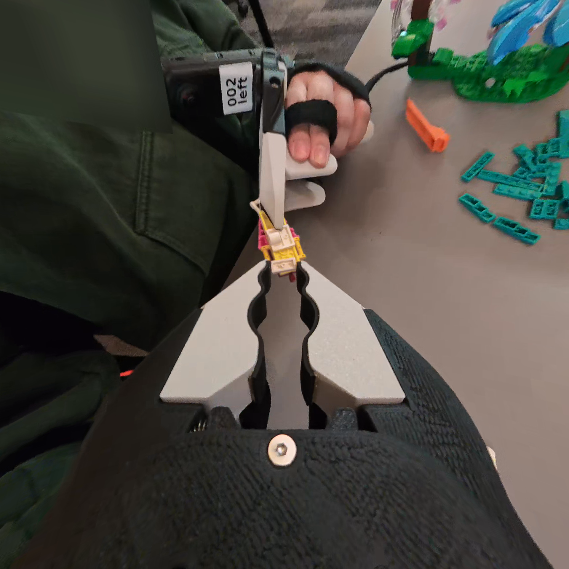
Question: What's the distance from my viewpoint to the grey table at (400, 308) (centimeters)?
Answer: 22.0 cm

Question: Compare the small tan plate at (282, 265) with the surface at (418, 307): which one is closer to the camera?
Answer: the small tan plate at (282, 265)

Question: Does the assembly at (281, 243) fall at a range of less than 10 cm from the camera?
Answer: nope

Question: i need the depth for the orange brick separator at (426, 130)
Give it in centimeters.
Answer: 24.6 cm

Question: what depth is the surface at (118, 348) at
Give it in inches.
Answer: 21.1 in

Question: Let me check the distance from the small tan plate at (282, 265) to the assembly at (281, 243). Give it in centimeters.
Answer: 1.6 cm

